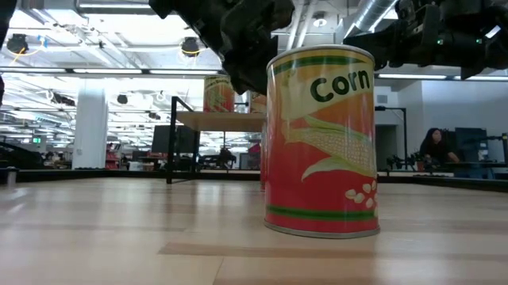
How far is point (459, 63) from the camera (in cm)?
41.9
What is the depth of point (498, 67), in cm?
42.3
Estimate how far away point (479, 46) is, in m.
0.40
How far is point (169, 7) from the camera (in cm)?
33.1
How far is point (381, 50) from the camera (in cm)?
41.0
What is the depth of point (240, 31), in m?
0.22
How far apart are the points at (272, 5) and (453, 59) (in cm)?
35.3
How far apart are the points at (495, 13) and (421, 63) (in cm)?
10.9
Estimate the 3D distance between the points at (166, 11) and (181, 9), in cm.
3.9
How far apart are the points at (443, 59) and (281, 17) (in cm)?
28.5
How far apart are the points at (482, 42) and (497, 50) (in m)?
0.02
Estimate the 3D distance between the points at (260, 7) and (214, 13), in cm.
8.8
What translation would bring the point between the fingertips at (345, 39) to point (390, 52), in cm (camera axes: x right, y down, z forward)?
5.9, 3.1, -2.8
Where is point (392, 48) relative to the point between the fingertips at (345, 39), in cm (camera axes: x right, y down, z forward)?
6.0, 2.7, -3.4
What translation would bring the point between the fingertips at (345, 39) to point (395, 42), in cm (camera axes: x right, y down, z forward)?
6.3, 1.9, -3.8
